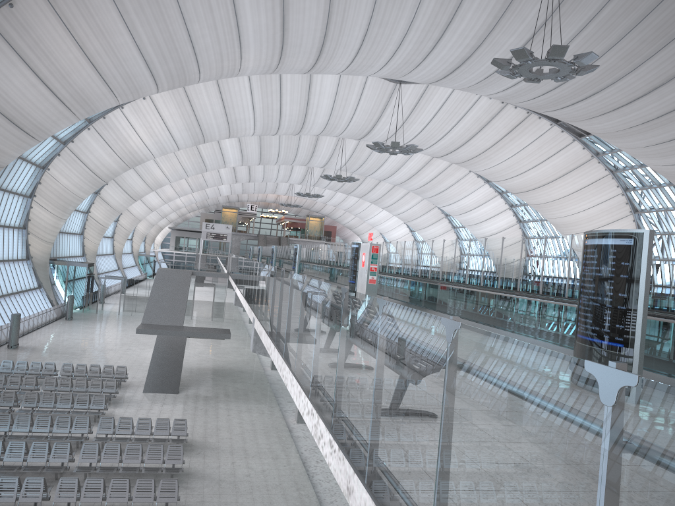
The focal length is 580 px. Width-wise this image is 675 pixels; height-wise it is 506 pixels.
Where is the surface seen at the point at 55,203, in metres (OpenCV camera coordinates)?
(-20.56, -3.62, 42.56)

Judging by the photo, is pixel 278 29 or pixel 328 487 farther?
pixel 278 29

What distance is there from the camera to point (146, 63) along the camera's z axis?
1023 inches

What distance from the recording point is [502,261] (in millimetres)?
14810

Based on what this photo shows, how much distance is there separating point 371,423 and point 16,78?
2551cm

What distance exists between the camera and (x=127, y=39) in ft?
79.8

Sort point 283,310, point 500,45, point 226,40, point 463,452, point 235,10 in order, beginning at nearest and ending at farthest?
point 463,452, point 283,310, point 235,10, point 226,40, point 500,45

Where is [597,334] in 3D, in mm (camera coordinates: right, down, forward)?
(2983, 934, 6705)

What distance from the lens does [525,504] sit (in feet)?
5.60

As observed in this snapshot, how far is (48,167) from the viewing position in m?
40.1

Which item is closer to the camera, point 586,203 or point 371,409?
point 371,409

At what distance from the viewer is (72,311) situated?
43.3m

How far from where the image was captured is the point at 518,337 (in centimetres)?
1063

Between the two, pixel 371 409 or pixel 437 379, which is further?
pixel 371 409

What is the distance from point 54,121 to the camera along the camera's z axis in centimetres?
2710

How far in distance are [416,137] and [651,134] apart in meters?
19.0

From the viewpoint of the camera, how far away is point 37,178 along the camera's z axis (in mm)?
40301

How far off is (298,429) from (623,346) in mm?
16656

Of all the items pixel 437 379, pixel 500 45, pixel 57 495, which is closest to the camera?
pixel 437 379

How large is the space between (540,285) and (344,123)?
35879 millimetres

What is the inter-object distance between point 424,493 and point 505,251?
12.9 m

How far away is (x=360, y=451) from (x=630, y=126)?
117ft

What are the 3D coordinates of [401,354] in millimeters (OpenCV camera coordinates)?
(317, 503, 2884)
